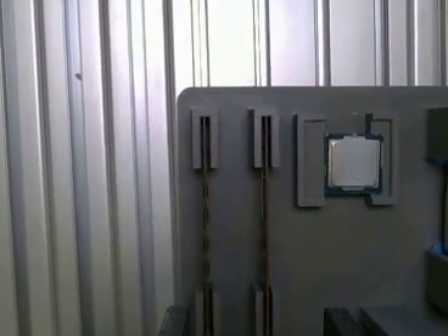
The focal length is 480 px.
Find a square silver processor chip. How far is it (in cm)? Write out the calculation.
Location: (353, 154)
Edges: (353, 135), (353, 190)
Size in the image = 190 - 135 = 55 px
Actual size ~ 3.4 cm
Distance = focal length * actual size / size in the image = 480 * 3.4 / 55 = 29.7 cm
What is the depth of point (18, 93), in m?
0.30
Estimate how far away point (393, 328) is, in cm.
28.1
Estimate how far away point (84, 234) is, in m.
0.31
